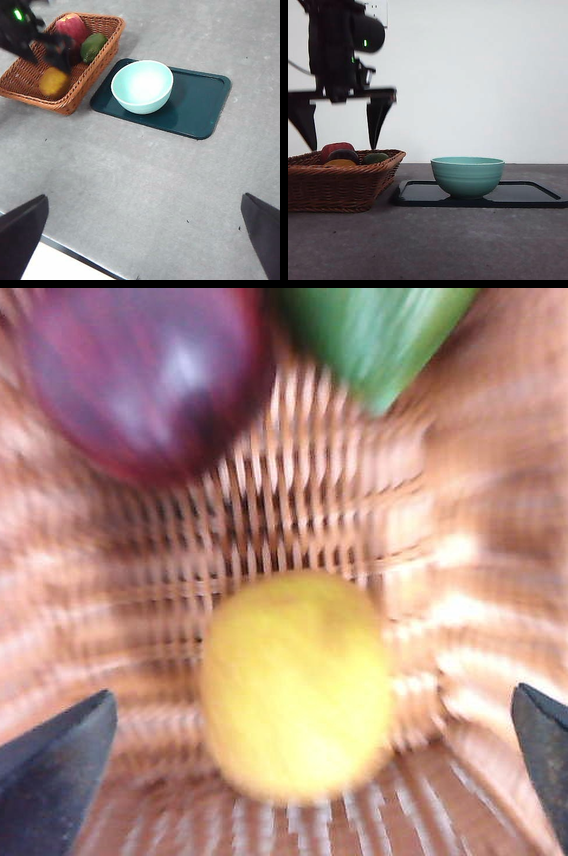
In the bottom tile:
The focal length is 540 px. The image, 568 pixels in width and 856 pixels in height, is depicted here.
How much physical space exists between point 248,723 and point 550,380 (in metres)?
0.112

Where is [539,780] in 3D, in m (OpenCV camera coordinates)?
(0.052, 0.042, 0.106)

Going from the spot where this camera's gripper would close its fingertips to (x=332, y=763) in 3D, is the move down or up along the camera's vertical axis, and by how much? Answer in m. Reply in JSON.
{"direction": "down", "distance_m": 0.024}

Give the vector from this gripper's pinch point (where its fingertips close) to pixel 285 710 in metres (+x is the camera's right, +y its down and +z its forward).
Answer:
(-0.008, 0.007, 0.019)

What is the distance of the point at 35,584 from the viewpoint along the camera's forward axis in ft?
0.601

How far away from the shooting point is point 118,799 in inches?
8.00

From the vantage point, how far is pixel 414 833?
17.4 cm

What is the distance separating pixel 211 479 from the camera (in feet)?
0.581

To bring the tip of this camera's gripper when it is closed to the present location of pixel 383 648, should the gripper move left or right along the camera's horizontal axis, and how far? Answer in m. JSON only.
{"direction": "right", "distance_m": 0.020}

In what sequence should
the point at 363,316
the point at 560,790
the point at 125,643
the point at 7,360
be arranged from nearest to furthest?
the point at 560,790 → the point at 363,316 → the point at 7,360 → the point at 125,643

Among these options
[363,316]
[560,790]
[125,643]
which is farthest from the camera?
[125,643]

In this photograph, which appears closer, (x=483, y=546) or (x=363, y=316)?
(x=363, y=316)

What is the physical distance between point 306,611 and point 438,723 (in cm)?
8.6

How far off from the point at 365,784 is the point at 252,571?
0.088 m

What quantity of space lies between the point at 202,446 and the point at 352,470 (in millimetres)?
59

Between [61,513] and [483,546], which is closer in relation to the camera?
[483,546]

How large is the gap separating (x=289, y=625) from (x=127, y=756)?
10.5cm

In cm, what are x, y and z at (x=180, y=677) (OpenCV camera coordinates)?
(-3.7, 3.8, 19.6)

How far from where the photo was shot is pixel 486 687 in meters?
0.166

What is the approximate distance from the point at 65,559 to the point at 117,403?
0.083m

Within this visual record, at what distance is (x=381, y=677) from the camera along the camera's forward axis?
149 millimetres

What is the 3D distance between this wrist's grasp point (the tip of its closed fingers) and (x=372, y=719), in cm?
3.4

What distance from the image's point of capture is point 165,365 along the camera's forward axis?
11.5 centimetres

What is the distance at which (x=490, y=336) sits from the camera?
132mm

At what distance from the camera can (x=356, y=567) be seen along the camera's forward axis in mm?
183

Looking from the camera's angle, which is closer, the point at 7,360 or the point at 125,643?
the point at 7,360

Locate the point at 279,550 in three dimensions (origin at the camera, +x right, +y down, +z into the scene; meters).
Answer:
(-0.001, -0.007, 0.183)
